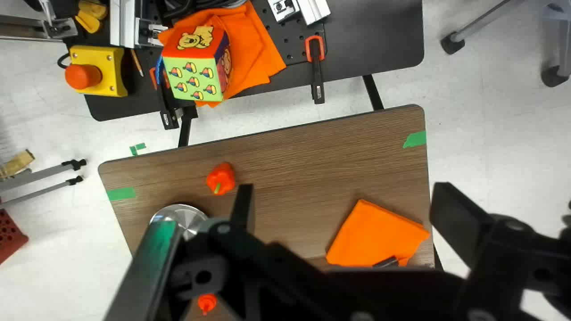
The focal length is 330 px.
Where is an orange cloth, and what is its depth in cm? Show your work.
Pixel: (370, 236)
Edge pixels: (339, 228), (410, 258)
Span in pixels = √((410 - 339)² + (258 - 228)²) = 77 px
True span ≈ 16.0 cm
Depth = focal length · true span / span in pixels = 330 · 16.0 / 77 = 68.6 cm
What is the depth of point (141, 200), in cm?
66.1
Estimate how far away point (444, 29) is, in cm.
115.5
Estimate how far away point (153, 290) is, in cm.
8.5
